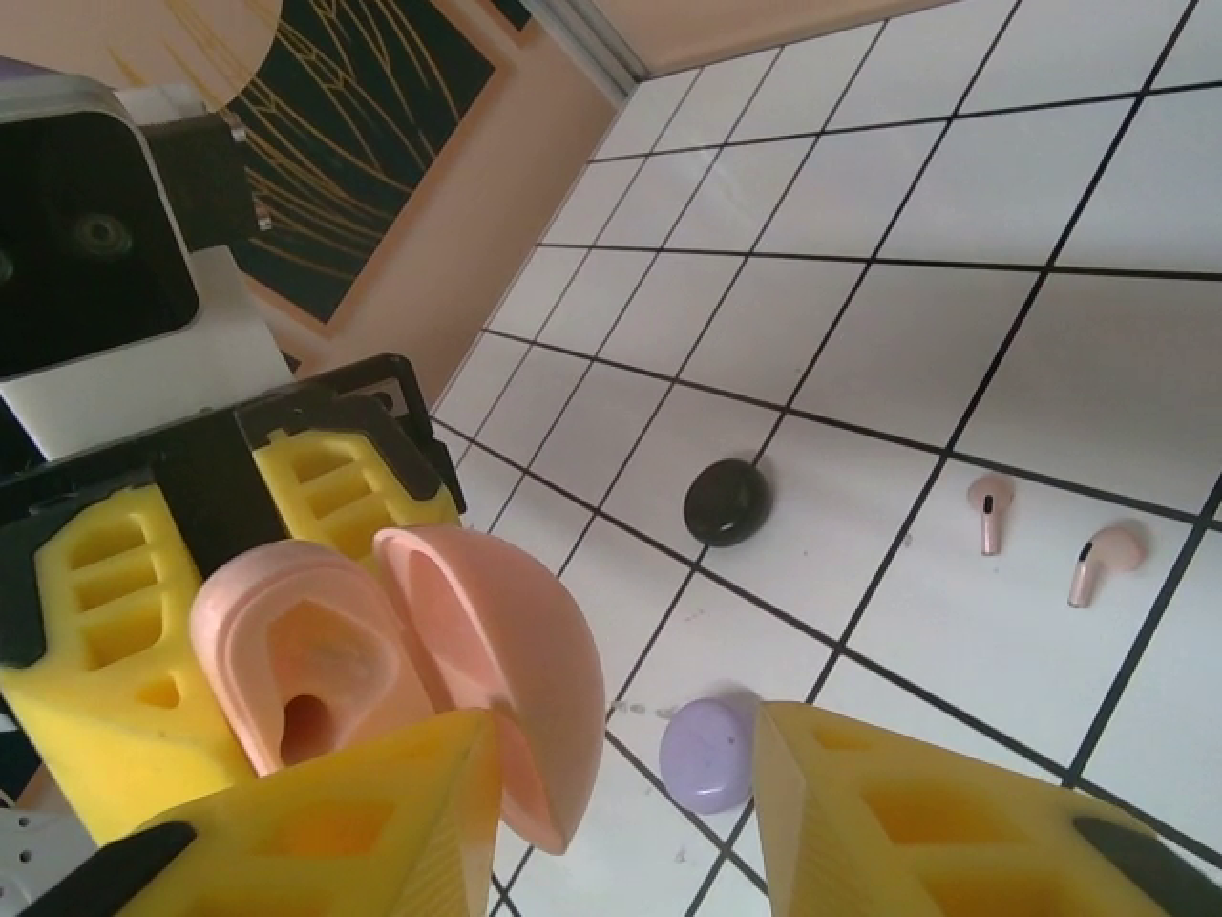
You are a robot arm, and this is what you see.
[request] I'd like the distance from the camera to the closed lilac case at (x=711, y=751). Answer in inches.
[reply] About 12.9 inches
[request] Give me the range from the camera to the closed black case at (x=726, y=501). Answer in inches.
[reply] About 15.5 inches
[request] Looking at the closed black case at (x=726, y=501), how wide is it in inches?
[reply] About 1.9 inches
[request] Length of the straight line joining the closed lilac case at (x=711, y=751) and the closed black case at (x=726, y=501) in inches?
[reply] About 5.0 inches
